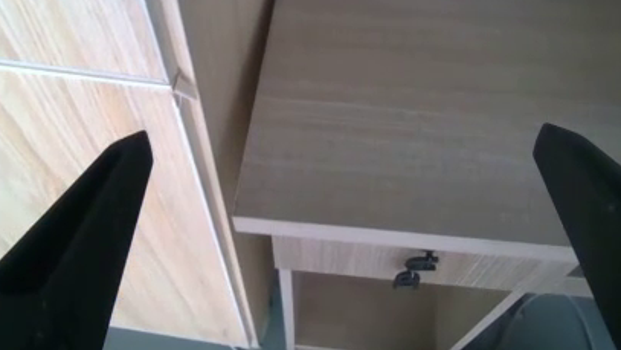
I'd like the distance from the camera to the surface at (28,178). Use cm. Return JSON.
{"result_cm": 49.8}
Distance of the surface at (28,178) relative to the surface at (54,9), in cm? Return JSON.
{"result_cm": 25.3}
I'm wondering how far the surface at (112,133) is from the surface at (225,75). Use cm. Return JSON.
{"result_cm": 11.0}
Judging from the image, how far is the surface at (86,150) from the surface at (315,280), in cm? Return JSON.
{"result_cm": 65.0}
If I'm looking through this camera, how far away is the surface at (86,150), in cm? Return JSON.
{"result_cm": 43.9}
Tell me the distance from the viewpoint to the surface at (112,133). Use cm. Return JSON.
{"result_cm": 41.0}
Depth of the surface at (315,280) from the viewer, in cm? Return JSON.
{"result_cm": 101.0}
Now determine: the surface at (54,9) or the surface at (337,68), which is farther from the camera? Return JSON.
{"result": "surface at (337,68)"}
